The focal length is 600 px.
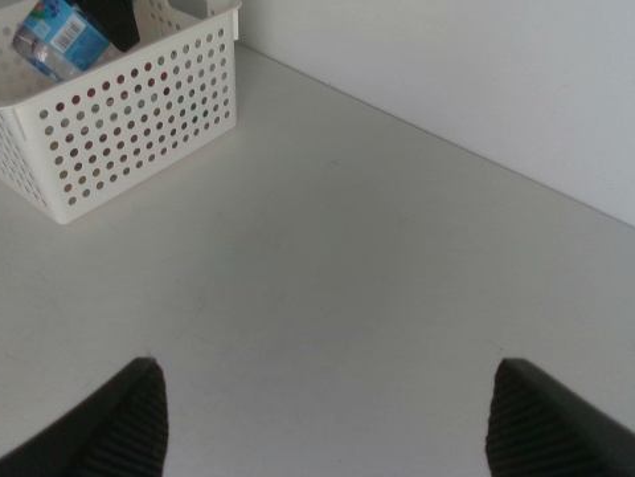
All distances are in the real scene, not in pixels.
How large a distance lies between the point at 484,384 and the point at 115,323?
29.7 centimetres

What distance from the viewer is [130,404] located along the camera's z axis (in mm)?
95

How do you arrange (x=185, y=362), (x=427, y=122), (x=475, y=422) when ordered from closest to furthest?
(x=475, y=422)
(x=185, y=362)
(x=427, y=122)

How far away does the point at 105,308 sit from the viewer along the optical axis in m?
0.51

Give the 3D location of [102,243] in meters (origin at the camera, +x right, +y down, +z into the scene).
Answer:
(-0.204, 0.004, 0.565)

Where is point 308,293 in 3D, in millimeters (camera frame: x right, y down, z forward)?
(-7, 47, 517)

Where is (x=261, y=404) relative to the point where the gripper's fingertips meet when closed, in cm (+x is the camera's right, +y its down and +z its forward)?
(-4.4, 9.0, 31.9)

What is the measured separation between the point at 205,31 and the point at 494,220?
1.094 feet

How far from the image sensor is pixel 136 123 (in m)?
0.57

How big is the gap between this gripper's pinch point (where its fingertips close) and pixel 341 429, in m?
0.32

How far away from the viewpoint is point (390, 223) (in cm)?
58.0

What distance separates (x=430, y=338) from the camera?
48.0cm

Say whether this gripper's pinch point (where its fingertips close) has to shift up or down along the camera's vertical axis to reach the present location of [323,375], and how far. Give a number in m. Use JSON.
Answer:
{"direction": "down", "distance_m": 0.072}

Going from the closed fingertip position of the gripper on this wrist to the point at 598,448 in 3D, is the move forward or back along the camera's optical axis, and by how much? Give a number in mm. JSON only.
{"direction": "back", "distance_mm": 36}

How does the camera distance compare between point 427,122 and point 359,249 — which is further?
point 427,122

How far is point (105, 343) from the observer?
18.83 inches

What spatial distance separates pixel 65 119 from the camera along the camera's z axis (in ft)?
1.67

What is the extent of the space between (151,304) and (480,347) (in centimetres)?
27.4

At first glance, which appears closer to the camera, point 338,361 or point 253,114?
point 338,361

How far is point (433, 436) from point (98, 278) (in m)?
0.32

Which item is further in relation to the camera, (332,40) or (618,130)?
(332,40)

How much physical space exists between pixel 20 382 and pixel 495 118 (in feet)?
1.64

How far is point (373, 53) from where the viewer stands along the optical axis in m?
0.69

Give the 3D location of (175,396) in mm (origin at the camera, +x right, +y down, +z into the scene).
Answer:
(-106, 117, 443)

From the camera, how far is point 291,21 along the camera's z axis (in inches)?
30.10

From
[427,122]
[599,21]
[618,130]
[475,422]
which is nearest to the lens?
[475,422]

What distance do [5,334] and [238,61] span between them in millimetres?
496
